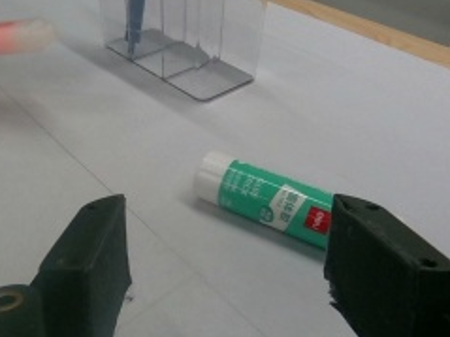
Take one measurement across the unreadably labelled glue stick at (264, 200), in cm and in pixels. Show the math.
Actual span ~ 2.4 cm
Edge pixels: (256, 221), (275, 174)
Span in the image = sqrt((275 - 256)**2 + (221 - 174)**2) = 51 px
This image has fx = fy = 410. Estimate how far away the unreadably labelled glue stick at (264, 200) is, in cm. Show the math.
Distance from the camera = focal length * actual span / span in the image = 410 * 2.4 / 51 = 19.3 cm
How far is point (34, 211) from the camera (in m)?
0.209
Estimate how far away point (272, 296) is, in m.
0.177
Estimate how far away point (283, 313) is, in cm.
17.1
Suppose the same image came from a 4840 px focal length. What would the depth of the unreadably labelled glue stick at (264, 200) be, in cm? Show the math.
Distance from the camera = focal length * actual span / span in the image = 4840 * 2.4 / 51 = 227.8 cm
